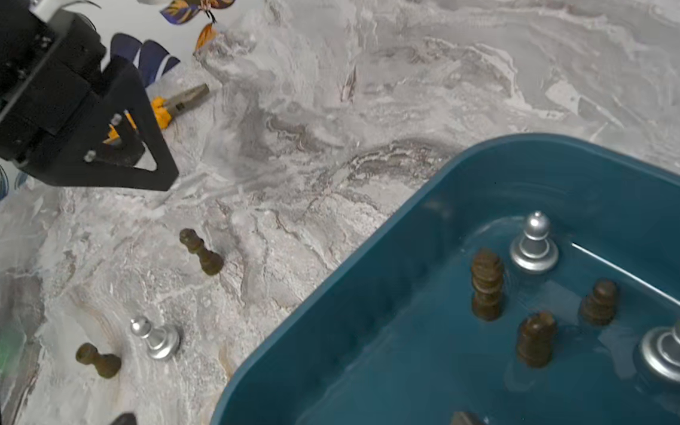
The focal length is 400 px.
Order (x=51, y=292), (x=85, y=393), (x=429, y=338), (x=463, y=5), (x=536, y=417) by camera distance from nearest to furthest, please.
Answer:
1. (x=536, y=417)
2. (x=429, y=338)
3. (x=85, y=393)
4. (x=51, y=292)
5. (x=463, y=5)

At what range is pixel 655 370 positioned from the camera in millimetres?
208

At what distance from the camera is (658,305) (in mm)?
228

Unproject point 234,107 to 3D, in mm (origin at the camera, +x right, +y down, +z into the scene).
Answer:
(-124, -113, 452)

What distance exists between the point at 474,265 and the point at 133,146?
0.623ft

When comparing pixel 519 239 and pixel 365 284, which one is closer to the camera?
pixel 365 284

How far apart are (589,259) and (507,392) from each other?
0.090 meters

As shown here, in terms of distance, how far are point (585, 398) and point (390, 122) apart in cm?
23.8

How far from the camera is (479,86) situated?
36.8cm

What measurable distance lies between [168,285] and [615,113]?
1.196 ft

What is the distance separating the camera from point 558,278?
249 mm

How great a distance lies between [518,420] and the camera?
0.696ft

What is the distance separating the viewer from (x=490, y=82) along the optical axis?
368 mm

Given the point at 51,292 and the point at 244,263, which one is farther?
the point at 51,292

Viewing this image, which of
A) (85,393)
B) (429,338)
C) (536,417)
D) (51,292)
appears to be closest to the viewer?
(536,417)

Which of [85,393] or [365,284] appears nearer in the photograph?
[365,284]

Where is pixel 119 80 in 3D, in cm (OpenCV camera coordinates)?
(-10.2, -5.7, 17.4)

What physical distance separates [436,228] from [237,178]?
20.8 cm

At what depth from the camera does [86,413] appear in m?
0.274

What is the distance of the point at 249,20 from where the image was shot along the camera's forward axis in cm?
58.0

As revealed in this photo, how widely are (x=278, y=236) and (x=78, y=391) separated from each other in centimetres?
18.7

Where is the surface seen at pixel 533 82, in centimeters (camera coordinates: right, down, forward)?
(15.8, -10.1, 35.3)

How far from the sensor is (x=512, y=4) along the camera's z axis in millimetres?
426
